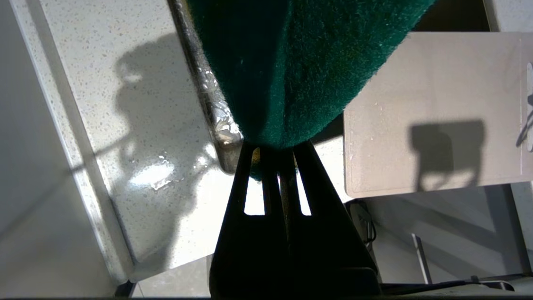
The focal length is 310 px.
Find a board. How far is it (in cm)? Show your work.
Pixel: (438, 104)
Endpoints: (447, 32), (447, 188)
Apparent size = 188 - 32 = 156 px
Real size ~ 21.7 cm
Distance = focal length * real size / apparent size = 310 * 21.7 / 156 = 43.1 cm
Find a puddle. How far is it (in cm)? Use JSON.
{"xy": [154, 176], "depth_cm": 41.8}
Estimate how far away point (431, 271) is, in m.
0.924
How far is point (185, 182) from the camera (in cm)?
42.8
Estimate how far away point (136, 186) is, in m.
0.416
